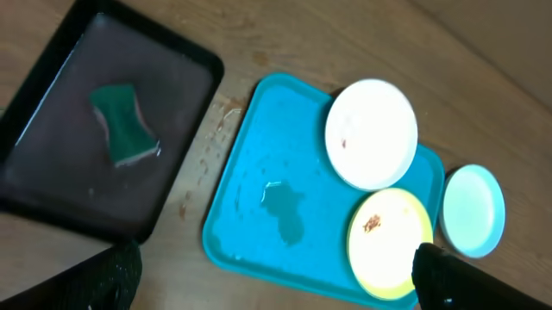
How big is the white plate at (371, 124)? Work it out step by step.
Real span ~ 18.9 cm
Edges: (371, 79), (371, 189)
Span in the image = 189 - 79 = 110 px
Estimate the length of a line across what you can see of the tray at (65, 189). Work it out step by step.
Real span ~ 27.9 cm
Edges: (54, 223), (147, 19)
Span in the image = sqrt((147 - 54)**2 + (223 - 19)**2) = 224 px
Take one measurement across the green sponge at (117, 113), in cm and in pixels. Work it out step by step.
Real span ~ 9.6 cm
Edges: (105, 86), (138, 159)
Span in the image = sqrt((138 - 105)**2 + (159 - 86)**2) = 80 px
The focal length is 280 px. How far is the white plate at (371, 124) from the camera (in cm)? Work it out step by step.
Distance = focal length * real span / span in the image = 280 * 18.9 / 110 = 48.1 cm
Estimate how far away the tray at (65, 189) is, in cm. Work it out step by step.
Distance = focal length * real span / span in the image = 280 * 27.9 / 224 = 34.9 cm
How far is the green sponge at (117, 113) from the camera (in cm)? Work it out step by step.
Distance = focal length * real span / span in the image = 280 * 9.6 / 80 = 33.6 cm
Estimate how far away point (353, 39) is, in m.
0.511
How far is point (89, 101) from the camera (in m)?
0.348
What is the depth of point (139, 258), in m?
0.096
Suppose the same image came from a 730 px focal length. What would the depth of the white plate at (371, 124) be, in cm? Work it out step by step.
Distance = focal length * real span / span in the image = 730 * 18.9 / 110 = 125.4 cm
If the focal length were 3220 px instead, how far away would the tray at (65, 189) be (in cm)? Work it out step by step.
Distance = focal length * real span / span in the image = 3220 * 27.9 / 224 = 401.1 cm
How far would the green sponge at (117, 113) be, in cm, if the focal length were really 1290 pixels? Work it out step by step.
Distance = focal length * real span / span in the image = 1290 * 9.6 / 80 = 154.8 cm
